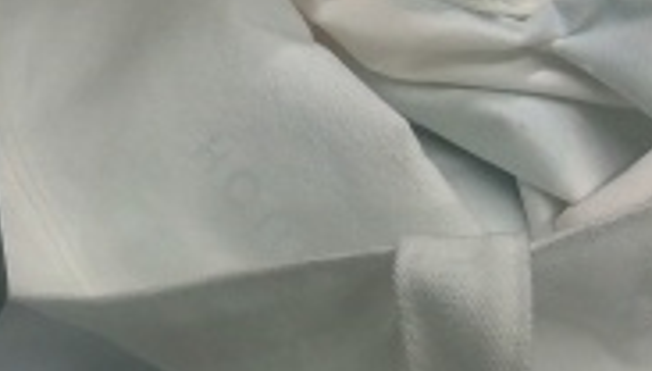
(1) How far off is point 80,205 from whoever took this picture?
Solution: Around 0.196 m.
(2) Estimate depth: point 112,351.
Solution: Around 0.223 m.
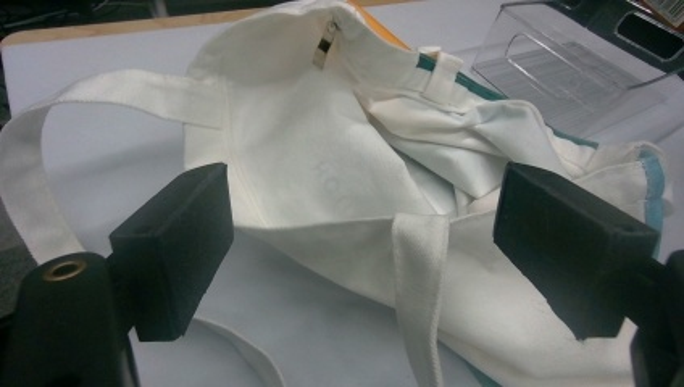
(3) How far off is point 226,273 from whoever took this picture?
Solution: Around 0.225 m.
(4) Estimate depth: point 479,95.
Solution: Around 0.297 m.
